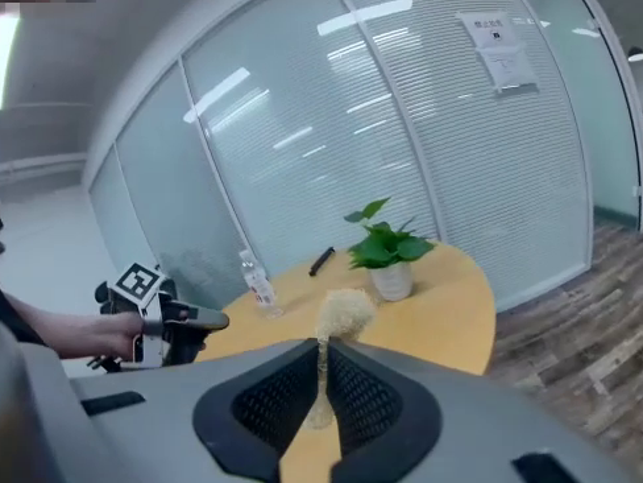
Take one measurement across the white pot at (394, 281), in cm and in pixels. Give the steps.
Physical span: about 8.4 cm
Edges: (375, 287), (411, 278)
Span in the image = sqrt((411 - 375)^2 + (287 - 278)^2) = 37 px
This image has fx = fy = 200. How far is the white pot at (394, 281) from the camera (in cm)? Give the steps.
Depth = focal length * physical span / span in the image = 200 * 8.4 / 37 = 45.4 cm
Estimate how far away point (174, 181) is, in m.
1.24
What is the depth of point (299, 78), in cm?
89.4
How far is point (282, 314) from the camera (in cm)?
60.6
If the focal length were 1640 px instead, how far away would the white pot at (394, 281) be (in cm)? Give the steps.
Depth = focal length * physical span / span in the image = 1640 * 8.4 / 37 = 372.3 cm
